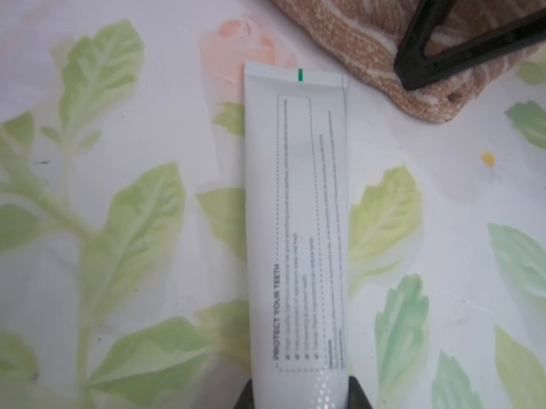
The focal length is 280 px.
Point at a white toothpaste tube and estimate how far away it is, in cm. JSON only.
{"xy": [297, 219], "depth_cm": 10.3}
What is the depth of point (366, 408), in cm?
8.0
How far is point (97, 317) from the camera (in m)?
0.094
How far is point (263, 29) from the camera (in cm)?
13.3
